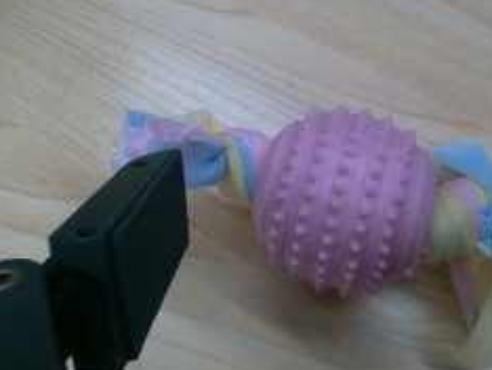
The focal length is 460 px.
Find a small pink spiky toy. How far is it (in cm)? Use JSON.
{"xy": [371, 209], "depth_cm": 11.5}
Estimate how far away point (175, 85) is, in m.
0.189
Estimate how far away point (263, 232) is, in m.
0.124
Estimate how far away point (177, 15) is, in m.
0.203
